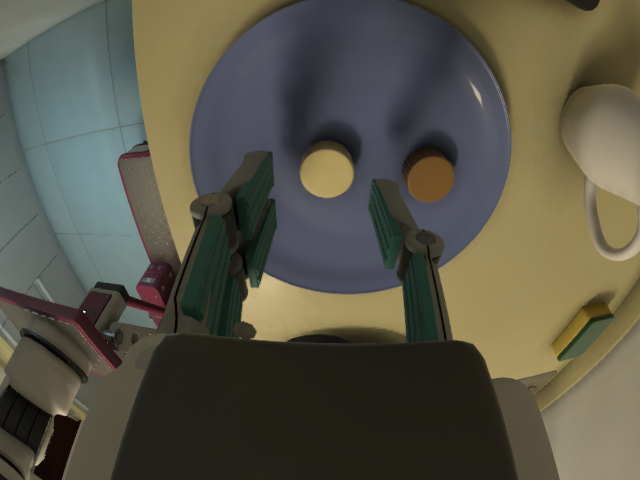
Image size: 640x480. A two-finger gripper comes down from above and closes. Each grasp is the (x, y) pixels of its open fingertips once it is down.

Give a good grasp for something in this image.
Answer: [[283, 165], [371, 166]]

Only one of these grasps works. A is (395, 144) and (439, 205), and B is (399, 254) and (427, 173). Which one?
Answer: A

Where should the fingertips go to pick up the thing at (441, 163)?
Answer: [[391, 195], [458, 147]]

